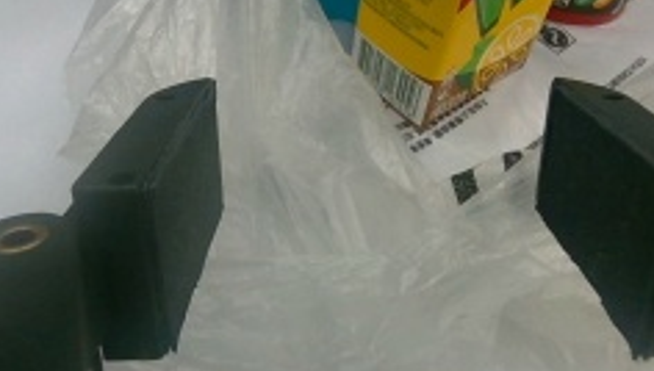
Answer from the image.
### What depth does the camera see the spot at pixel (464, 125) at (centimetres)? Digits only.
22.6

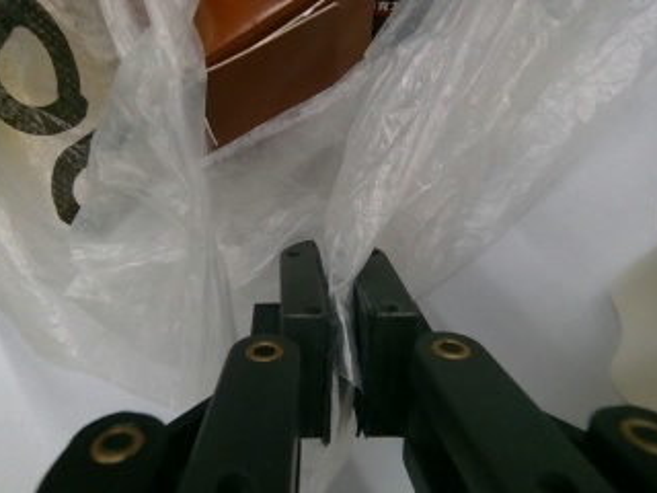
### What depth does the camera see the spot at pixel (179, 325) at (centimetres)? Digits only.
9.8

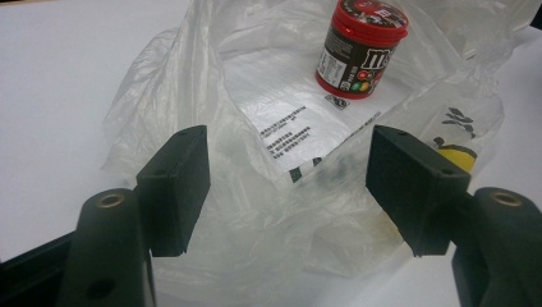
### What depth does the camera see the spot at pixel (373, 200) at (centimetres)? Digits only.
14.6

